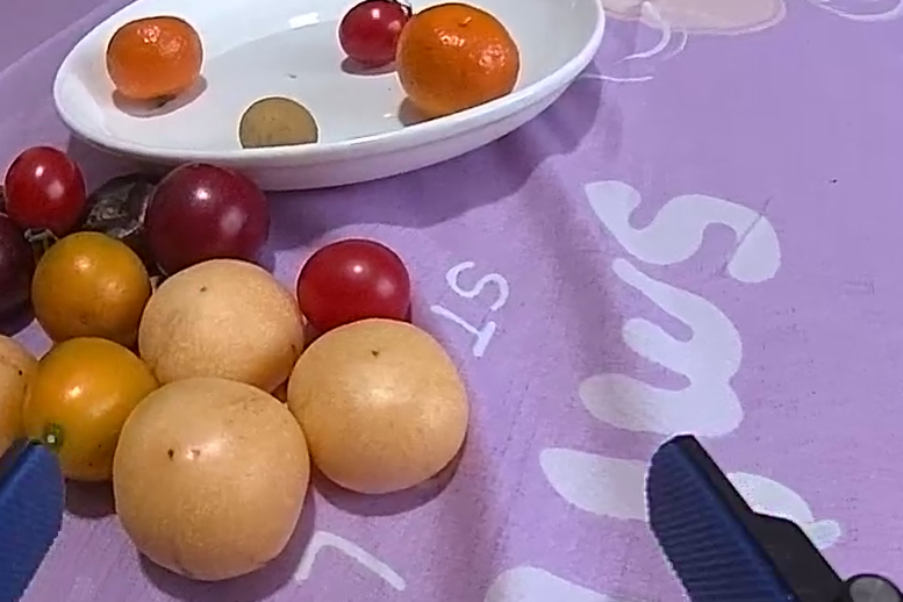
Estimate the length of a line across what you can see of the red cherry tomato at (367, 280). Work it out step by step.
Actual span ~ 3.2 cm
Edges: (297, 291), (408, 274)
Apparent span = sqrt((408 - 297)**2 + (291 - 274)**2) = 112 px
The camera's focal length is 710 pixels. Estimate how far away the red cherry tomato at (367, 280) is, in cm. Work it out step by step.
Distance from the camera = focal length * actual span / apparent span = 710 * 3.2 / 112 = 20.3 cm
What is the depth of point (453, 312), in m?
0.21
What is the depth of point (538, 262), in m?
0.23
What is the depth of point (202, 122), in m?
0.31
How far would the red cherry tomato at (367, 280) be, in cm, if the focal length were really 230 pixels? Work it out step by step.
Distance from the camera = focal length * actual span / apparent span = 230 * 3.2 / 112 = 6.6 cm
